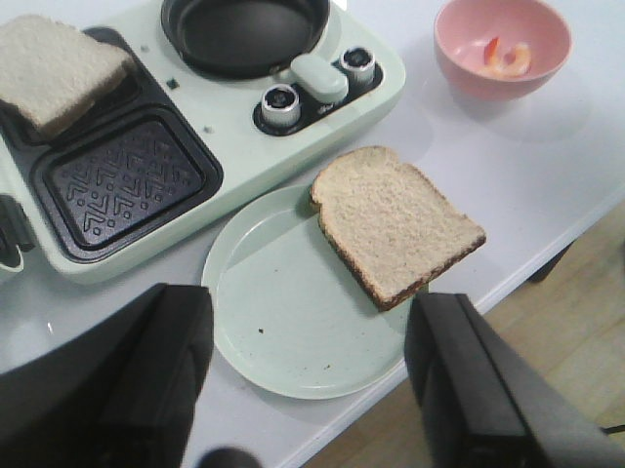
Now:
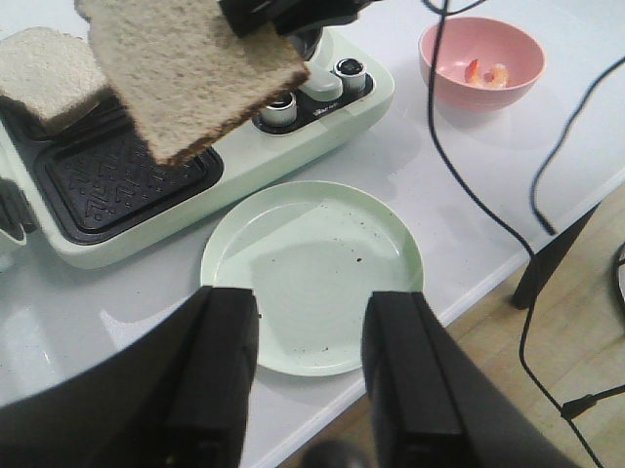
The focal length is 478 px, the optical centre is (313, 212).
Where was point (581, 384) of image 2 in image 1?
[591, 360]
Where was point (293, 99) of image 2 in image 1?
[296, 99]
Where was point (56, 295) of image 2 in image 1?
[59, 306]
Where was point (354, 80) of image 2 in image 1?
[362, 73]
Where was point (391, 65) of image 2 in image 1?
[404, 47]
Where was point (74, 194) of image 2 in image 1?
[72, 205]
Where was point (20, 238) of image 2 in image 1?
[17, 264]
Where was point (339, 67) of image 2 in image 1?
[346, 58]
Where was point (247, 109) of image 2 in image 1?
moved
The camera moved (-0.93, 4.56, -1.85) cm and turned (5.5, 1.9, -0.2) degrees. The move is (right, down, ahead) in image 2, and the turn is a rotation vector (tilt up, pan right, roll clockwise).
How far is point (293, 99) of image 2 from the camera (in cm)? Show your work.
Match in image 1: (296, 99)
Lens distortion: small
Corrected for the turn = (296, 99) rotated by (-5.5, -1.9, 0.2) degrees = (281, 146)
Disparity in y = 146 - 99 = 47 px
Pixels from centre = 146 - 212 = -66 px
Depth = (focal length × move down - pixels from centre × move ahead) / disparity = (478 × 4.56 - (-66) × (-1.85)) / 47 = (2179.68 - 122.1) / 47 = 2057.58 / 47 = 43.8 cm
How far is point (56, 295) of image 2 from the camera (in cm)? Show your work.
Match in image 1: (59, 306)
Lens distortion: small
Corrected for the turn = (59, 306) rotated by (-5.5, -1.9, 0.2) degrees = (31, 356)
Disparity in y = 356 - 295 = 61 px
Pixels from centre = 356 - 212 = 144 px
Depth = (focal length × move down - pixels from centre × move ahead) / disparity = (478 × 4.56 - 144 × (-1.85)) / 61 = (2179.68 - (-266.4)) / 61 = 2446.08 / 61 = 40.1 cm
